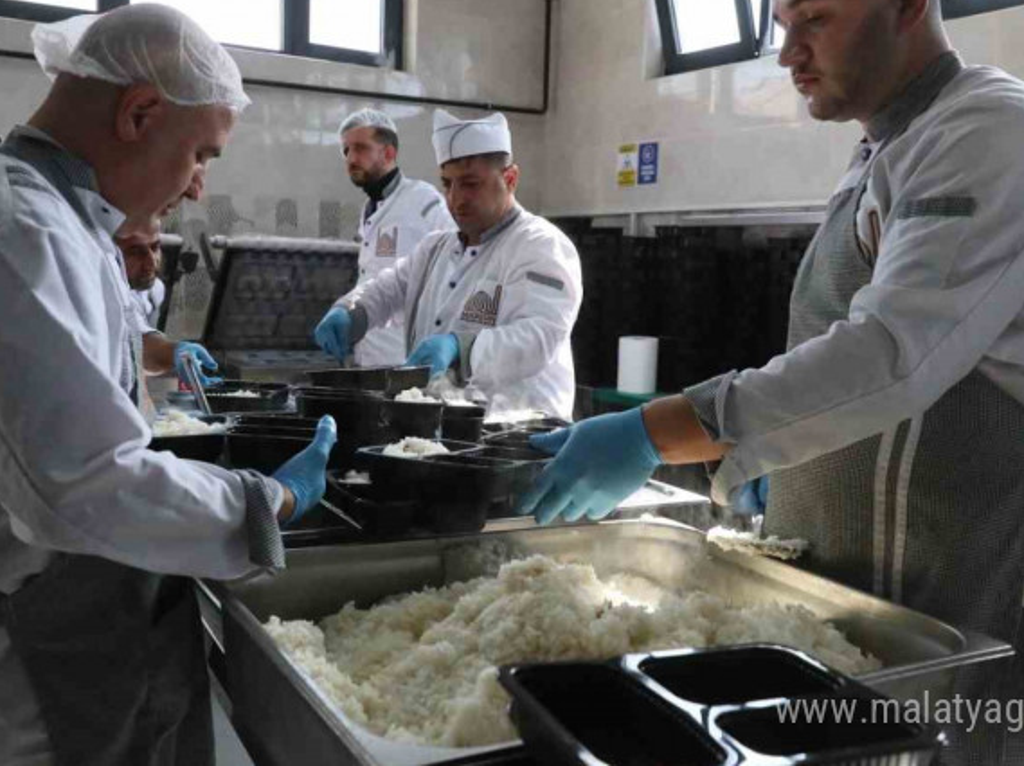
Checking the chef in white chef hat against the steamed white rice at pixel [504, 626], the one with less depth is the steamed white rice.
